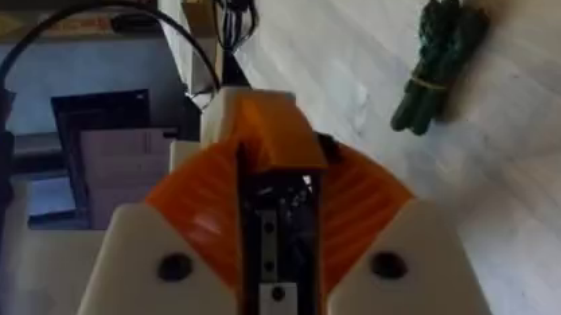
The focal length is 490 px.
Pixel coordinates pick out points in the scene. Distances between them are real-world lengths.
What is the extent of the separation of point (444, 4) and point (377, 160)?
0.534ft

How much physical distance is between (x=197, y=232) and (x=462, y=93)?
0.731ft

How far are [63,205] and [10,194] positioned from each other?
3209mm

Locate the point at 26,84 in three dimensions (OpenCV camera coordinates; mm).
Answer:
(-1477, -427, 2813)

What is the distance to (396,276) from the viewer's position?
13.7 cm

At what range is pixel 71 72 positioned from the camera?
9.404 ft

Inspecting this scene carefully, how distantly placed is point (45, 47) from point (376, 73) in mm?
2790

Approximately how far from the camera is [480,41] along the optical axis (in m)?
0.29

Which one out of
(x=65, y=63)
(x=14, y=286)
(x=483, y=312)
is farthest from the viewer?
(x=65, y=63)

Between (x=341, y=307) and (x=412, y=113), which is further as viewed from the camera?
(x=412, y=113)

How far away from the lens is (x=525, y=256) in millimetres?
279

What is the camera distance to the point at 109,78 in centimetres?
295.9

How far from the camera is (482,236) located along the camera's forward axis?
1.019 feet

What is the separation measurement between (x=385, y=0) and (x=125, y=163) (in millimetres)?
912

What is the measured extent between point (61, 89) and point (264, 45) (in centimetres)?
256.2

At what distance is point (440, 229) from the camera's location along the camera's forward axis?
153 mm

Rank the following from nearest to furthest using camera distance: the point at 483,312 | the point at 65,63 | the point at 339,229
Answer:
the point at 483,312
the point at 339,229
the point at 65,63

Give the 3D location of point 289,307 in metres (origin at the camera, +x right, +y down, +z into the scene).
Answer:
(0.005, 0.077, 0.255)

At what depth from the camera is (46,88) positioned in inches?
112.56

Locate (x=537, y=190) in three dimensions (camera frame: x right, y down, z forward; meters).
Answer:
(0.137, 0.017, 0.267)

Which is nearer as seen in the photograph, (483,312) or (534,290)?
(483,312)

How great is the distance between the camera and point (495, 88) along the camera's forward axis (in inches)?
11.29

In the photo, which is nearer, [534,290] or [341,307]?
[341,307]
